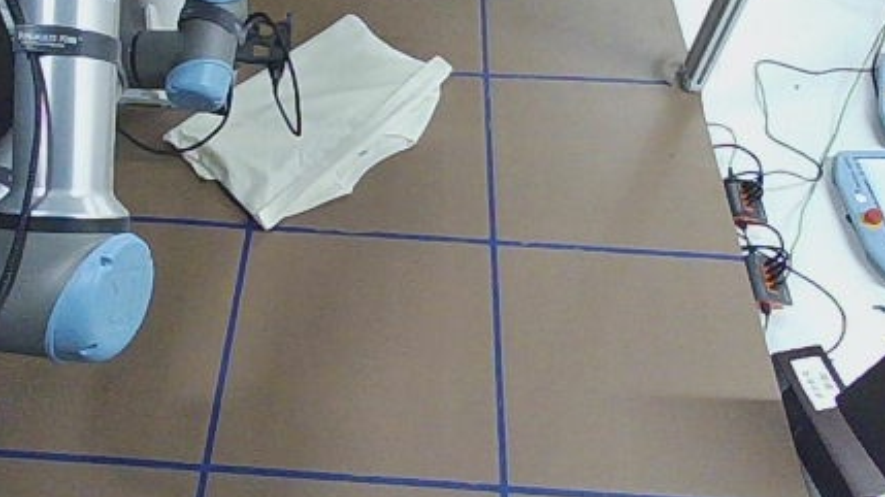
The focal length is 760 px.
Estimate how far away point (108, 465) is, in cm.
102.0
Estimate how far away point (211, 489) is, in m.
1.004
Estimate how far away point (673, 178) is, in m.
1.310
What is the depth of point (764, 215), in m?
1.380
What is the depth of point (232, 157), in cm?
129.7
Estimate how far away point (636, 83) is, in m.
1.447
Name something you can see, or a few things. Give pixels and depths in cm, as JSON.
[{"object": "orange black connector block", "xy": [745, 196], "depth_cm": 137.4}]
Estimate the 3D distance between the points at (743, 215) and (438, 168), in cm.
55.2
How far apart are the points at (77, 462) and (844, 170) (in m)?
1.412
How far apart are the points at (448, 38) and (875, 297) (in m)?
0.889
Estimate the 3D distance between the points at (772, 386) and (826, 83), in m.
0.847
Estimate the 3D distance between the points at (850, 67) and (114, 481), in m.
1.664
